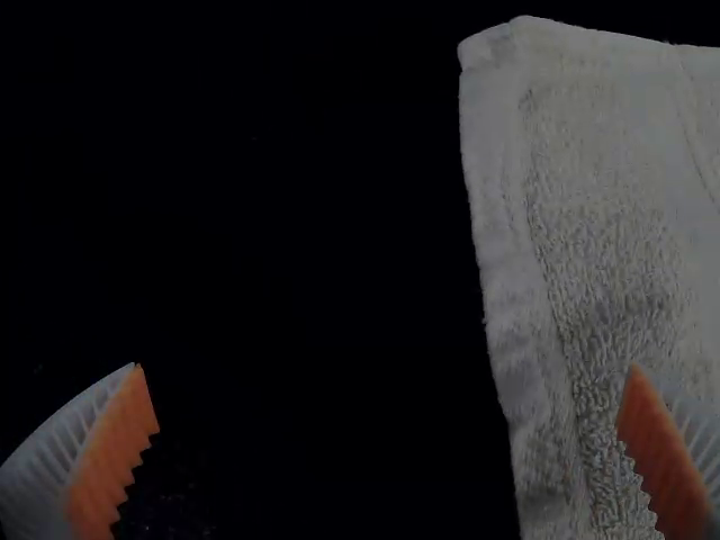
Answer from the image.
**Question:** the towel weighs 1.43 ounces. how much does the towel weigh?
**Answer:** it weighs 1.43 ounces.

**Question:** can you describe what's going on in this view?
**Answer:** a pale, fuzzy towel lies on a very dark surface, taking up the right side of the view. two gripper fingers with orange ridged pads poke in from the bottom corners, and the right one is over the cloth. the rest of the scene is almost completely black.

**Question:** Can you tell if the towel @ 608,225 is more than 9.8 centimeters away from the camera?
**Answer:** yep

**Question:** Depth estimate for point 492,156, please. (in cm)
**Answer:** 17.9 centimeters

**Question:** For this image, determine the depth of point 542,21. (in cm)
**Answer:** 19.1 centimeters

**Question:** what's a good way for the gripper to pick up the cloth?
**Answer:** pinch a hemmed edge and lift slowly

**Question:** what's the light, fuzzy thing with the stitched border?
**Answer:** it's a towel.

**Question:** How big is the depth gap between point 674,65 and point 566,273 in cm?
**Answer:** 2.9 centimeters

